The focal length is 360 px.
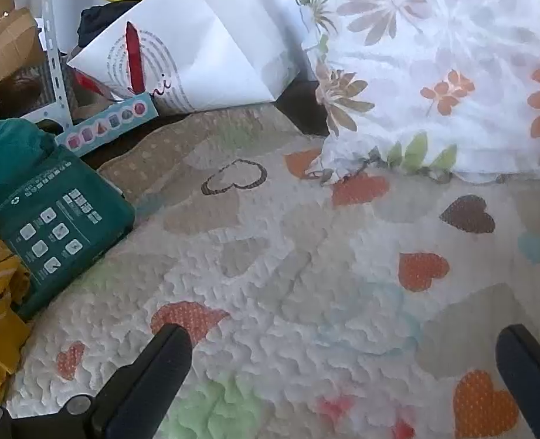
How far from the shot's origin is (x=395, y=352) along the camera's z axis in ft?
0.89

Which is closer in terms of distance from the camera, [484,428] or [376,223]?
[484,428]

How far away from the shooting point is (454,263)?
342 millimetres

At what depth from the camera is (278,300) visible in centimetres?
35.0

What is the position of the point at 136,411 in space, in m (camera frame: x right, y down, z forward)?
(-0.035, 0.045, 0.075)

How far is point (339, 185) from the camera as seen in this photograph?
51.6 centimetres

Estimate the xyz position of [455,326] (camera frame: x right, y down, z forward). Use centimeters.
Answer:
(16.0, 9.5, 27.6)

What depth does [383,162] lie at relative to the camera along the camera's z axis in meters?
0.54

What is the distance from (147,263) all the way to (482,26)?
56.3cm

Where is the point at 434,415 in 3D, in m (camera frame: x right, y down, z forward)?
(0.111, 0.142, 0.210)

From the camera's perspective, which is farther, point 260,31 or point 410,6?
point 260,31

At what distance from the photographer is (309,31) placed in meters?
0.62

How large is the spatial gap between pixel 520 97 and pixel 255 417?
1.669ft

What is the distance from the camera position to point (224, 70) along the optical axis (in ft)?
2.21

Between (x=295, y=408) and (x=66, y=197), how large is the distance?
0.42 meters

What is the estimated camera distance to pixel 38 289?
382 mm

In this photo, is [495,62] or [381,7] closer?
[495,62]

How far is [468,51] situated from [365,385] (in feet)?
1.52

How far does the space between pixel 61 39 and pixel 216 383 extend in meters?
1.13

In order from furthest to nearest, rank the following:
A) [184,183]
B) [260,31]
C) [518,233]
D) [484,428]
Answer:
[260,31], [184,183], [518,233], [484,428]

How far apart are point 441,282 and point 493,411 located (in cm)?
15.2

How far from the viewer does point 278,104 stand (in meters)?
0.76

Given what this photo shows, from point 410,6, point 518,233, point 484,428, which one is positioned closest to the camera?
point 484,428
